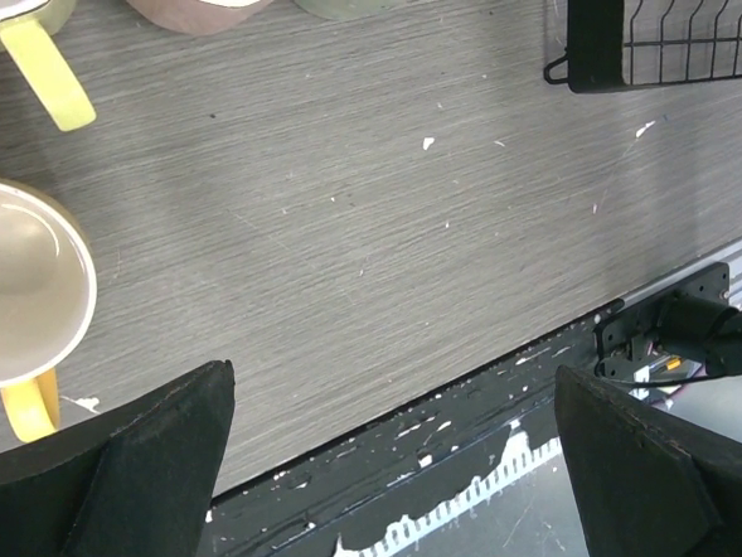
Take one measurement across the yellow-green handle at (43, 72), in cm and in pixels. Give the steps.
Actual span: about 1.4 cm
Edge pixels: (29, 82), (63, 60)
Span in the image = sqrt((63 - 29)^2 + (82 - 60)^2) = 40 px
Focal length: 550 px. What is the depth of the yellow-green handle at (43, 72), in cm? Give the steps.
Distance from the camera = focal length * actual span / span in the image = 550 * 1.4 / 40 = 19.2 cm
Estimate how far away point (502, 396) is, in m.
0.489
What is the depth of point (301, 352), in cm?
38.5
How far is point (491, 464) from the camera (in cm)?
50.2
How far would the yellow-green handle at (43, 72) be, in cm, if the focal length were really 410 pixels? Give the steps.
Distance from the camera = focal length * actual span / span in the image = 410 * 1.4 / 40 = 14.3 cm
